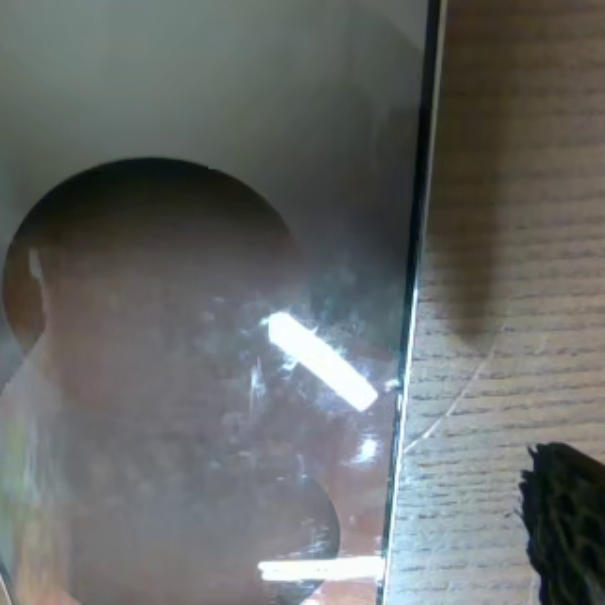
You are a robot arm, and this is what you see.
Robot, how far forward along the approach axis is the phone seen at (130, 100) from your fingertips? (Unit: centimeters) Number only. 1.1
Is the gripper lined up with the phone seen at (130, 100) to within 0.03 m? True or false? false
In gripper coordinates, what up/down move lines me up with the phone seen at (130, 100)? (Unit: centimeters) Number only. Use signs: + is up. 5.7
